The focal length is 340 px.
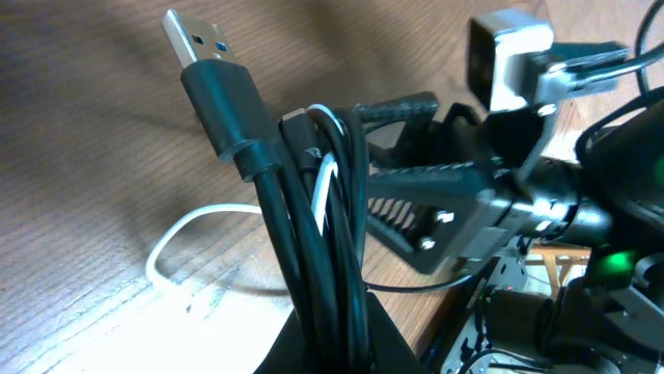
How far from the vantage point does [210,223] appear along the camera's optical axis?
222mm

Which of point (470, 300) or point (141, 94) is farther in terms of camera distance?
point (470, 300)

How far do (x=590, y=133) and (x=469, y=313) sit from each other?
0.230m

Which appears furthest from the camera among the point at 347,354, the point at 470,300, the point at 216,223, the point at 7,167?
the point at 470,300

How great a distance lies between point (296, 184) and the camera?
78 millimetres

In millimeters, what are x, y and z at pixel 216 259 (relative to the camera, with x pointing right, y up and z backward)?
(-79, -47, -223)

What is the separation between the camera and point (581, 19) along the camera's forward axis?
59.6 cm

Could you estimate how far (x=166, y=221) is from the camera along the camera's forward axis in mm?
206

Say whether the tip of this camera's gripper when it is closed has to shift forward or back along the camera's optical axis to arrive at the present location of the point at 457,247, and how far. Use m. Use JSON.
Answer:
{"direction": "forward", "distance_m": 0.082}

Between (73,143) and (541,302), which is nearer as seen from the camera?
(73,143)

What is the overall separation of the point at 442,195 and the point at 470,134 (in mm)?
60

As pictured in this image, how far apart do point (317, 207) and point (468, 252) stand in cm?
13.5

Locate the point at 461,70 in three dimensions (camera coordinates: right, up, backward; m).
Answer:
(0.159, 0.148, -0.424)

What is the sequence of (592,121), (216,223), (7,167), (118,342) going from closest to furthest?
(7,167), (118,342), (216,223), (592,121)

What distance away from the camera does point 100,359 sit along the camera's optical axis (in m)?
0.181

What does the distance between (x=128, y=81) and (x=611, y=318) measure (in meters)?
0.342

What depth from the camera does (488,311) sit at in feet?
1.147

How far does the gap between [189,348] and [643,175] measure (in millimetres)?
274

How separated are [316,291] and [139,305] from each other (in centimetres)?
17.2

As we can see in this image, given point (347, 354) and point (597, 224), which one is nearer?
point (347, 354)

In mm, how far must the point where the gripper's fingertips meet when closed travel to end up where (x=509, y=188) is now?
121

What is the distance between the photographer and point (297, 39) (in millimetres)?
273

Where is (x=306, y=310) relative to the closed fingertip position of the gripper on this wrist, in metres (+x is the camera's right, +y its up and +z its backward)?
(-0.005, 0.007, 0.022)

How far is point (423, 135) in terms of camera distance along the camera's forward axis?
0.747 feet

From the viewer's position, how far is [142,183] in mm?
199

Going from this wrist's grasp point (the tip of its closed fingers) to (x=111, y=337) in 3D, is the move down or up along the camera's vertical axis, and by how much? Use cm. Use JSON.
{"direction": "down", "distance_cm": 4.9}

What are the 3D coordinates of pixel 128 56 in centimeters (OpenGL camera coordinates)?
(-12.3, 7.8, -19.8)
